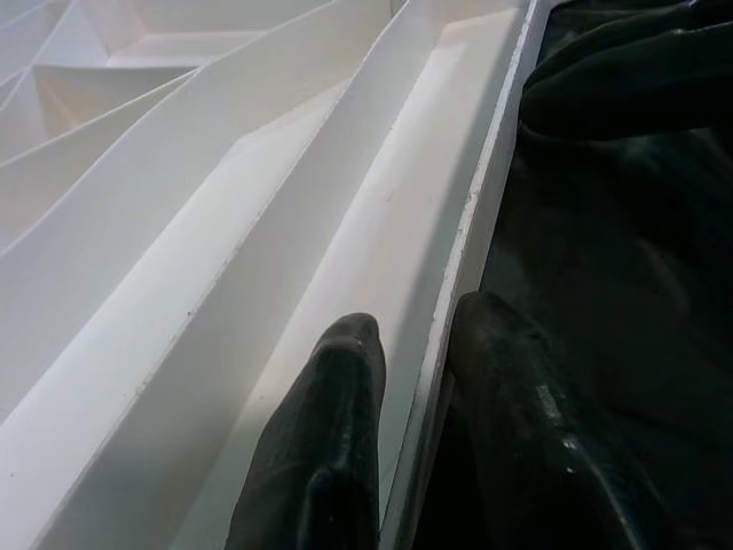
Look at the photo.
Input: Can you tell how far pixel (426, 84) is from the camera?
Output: It's 8.5 inches away.
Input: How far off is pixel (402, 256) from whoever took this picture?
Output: About 5.9 inches.
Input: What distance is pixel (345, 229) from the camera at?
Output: Maybe 6.5 inches.
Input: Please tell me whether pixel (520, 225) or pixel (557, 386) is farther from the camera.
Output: I'd go with pixel (520, 225).
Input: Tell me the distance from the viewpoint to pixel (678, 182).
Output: About 6.7 inches.
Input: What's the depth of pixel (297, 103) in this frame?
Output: Maybe 8.4 inches.
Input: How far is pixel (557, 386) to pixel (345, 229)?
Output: Roughly 4.4 inches in a straight line.
